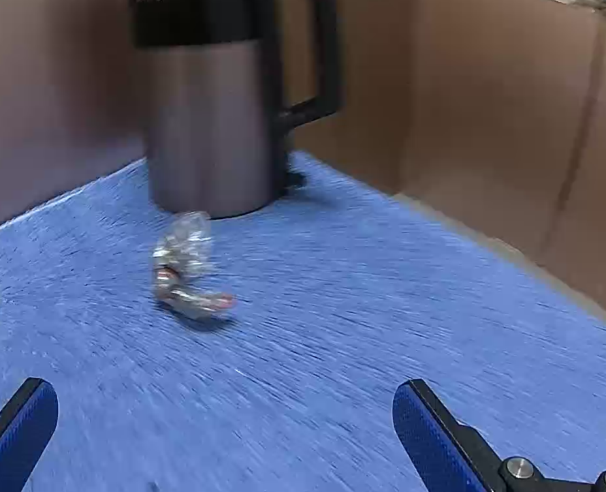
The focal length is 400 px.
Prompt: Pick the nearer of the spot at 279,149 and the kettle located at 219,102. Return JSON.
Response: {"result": "kettle located at 219,102"}

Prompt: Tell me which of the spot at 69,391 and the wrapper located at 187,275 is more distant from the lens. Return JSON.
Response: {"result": "wrapper located at 187,275"}

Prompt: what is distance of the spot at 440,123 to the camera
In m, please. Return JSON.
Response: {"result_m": 0.944}

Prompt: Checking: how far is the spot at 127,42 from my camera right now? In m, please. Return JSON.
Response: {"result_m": 0.395}

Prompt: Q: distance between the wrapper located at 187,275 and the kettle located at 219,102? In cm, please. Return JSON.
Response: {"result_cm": 14.6}

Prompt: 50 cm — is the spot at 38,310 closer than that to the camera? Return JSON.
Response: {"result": true}

